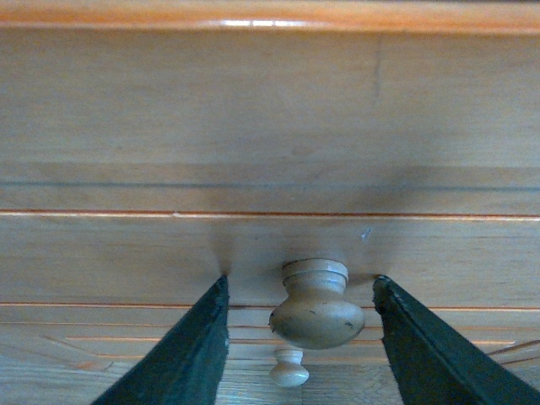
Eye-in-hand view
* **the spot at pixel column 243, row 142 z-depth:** 5 centimeters
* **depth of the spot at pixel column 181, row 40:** 4 centimeters
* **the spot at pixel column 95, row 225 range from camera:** 7 centimeters
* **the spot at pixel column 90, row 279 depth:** 10 centimeters
